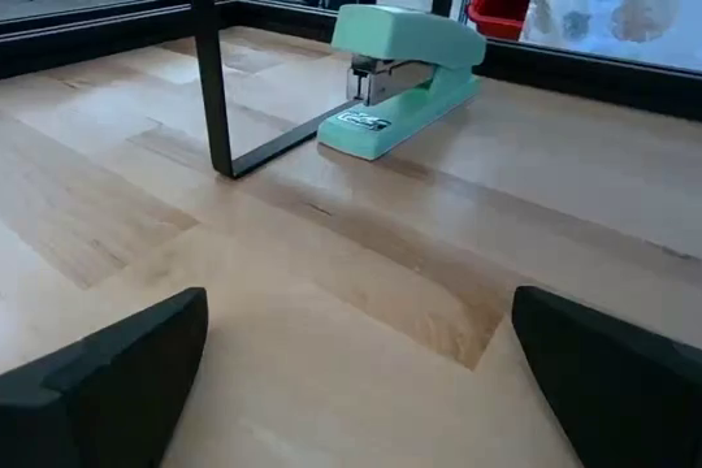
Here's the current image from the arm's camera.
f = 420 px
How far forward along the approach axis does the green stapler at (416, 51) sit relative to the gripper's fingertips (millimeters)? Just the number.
118
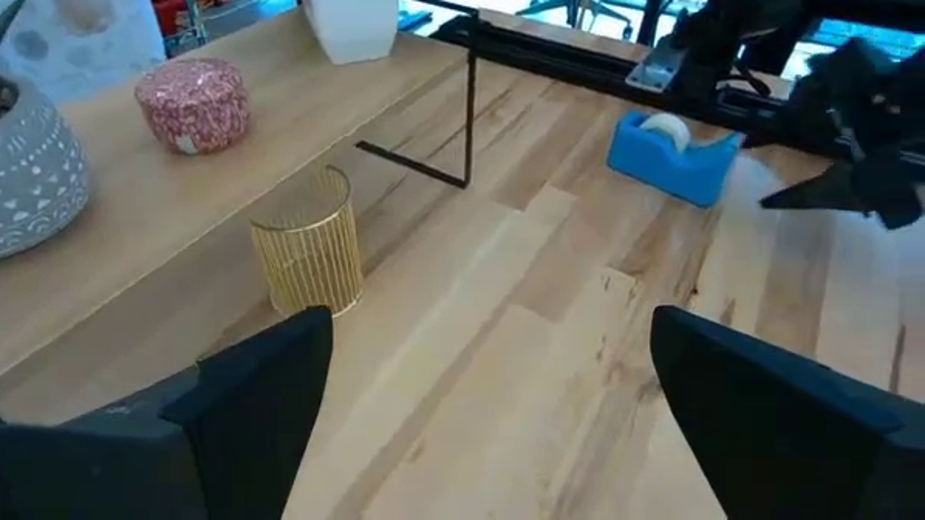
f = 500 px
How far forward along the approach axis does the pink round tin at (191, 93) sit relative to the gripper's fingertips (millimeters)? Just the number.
211
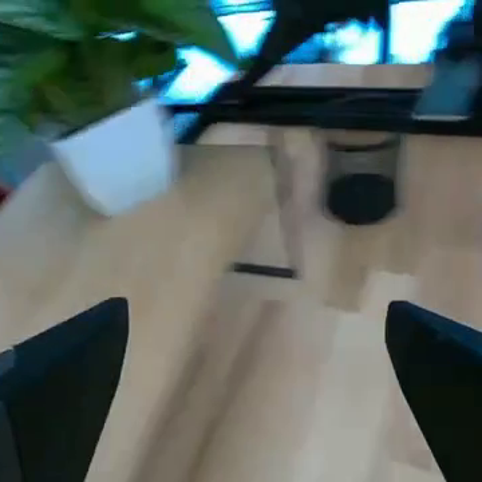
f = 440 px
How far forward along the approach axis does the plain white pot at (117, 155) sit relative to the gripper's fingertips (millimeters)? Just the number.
195
